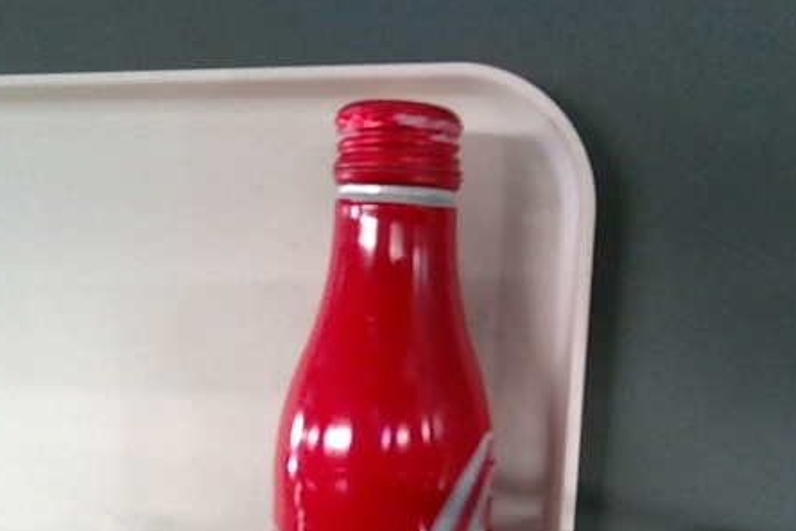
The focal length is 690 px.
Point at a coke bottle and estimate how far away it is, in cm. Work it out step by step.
Position in the image: (382, 504)
Edges: (278, 436), (492, 436)
Size in pixels = 492 - 278 = 214 px
Actual size ~ 4.8 cm
Distance = focal length * actual size / size in pixels = 690 * 4.8 / 214 = 15.5 cm
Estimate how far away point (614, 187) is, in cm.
17.5
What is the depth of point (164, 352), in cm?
20.6
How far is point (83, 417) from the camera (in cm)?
21.5
